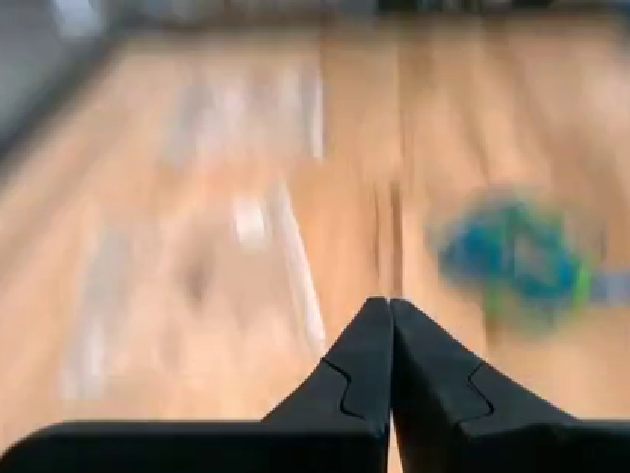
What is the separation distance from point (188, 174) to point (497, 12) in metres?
0.431

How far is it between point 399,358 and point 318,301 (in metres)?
0.218

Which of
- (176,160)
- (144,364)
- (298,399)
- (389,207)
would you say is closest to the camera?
(298,399)

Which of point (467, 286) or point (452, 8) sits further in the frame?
point (452, 8)

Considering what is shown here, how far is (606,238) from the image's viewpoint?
0.308 metres

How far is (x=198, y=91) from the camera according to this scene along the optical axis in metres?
0.507

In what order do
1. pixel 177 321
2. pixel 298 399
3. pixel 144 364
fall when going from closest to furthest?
1. pixel 298 399
2. pixel 144 364
3. pixel 177 321

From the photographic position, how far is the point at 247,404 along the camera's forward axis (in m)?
0.255

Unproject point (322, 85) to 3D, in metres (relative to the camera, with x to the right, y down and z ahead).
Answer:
(0.008, -0.151, 0.492)

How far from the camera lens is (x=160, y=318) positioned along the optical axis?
302mm

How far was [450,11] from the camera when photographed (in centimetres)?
59.5

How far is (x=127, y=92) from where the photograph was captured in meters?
0.523

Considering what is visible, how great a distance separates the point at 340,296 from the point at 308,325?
0.027m

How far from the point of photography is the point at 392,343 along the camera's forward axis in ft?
0.265

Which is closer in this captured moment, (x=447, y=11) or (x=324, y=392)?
(x=324, y=392)

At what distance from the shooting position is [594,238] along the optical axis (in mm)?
309

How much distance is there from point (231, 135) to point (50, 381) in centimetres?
24.7

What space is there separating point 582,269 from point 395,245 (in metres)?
0.117

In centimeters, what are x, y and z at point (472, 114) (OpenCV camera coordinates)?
(14.0, -10.9, 42.7)

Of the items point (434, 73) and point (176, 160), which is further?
point (434, 73)

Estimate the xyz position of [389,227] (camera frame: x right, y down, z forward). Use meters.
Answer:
(0.052, -0.006, 0.337)

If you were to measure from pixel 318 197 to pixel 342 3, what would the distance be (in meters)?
0.361

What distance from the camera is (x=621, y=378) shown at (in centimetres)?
23.9
